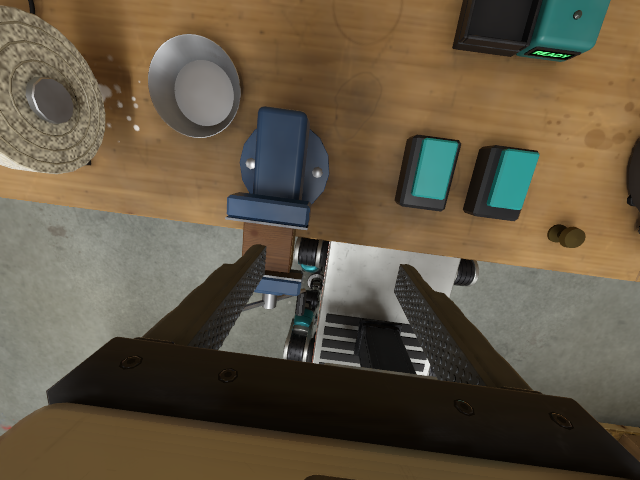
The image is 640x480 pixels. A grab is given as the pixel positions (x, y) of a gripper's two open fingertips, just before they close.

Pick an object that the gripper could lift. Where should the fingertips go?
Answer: [[212, 67], [222, 40]]

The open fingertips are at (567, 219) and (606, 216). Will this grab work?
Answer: No

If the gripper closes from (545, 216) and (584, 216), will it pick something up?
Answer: No

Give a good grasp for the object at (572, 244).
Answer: [[552, 249], [569, 219]]

